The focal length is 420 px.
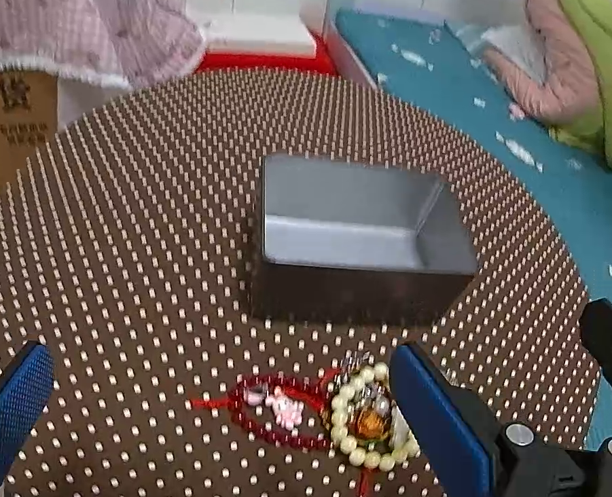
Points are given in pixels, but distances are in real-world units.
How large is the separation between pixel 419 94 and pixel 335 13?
63.1cm

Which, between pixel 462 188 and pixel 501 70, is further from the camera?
pixel 501 70

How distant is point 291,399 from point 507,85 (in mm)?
1473

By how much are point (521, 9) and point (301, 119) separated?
183.0 centimetres

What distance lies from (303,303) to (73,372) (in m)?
0.154

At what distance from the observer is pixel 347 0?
146.8cm

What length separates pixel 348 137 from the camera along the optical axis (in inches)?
17.33

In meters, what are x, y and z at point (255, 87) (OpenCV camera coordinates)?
(-0.056, -0.193, 0.473)

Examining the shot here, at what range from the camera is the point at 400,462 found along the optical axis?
0.221m

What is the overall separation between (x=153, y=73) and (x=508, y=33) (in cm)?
130.7

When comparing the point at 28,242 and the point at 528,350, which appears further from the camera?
the point at 528,350

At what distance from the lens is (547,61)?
115.5cm

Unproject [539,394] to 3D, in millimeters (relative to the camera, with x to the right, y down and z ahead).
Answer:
(195, 116, 285)

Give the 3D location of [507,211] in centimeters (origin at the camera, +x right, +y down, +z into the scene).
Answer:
(22.4, -3.7, 42.0)

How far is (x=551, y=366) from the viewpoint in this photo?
11.96 inches

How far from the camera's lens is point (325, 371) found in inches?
10.53

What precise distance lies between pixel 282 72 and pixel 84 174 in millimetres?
294

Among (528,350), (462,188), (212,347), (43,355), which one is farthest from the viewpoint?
(462,188)

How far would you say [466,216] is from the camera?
1.303 ft

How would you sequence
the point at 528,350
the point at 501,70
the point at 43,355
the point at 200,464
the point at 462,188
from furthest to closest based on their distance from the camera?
the point at 501,70
the point at 462,188
the point at 528,350
the point at 200,464
the point at 43,355

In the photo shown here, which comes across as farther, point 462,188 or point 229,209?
point 462,188

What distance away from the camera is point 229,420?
23.3 cm

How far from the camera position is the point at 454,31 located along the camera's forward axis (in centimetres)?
157.6
